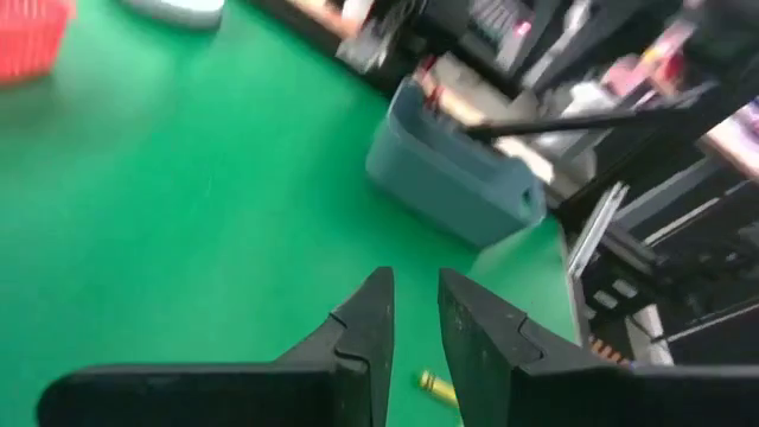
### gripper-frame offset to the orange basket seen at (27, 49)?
10.3 in to the left, 3.0 in up, 7.8 in forward

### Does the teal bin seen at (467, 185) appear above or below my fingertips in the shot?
above

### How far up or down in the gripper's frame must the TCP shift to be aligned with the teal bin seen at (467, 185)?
1.8 in down

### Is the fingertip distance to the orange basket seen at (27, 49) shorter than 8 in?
no

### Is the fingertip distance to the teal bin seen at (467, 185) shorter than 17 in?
yes

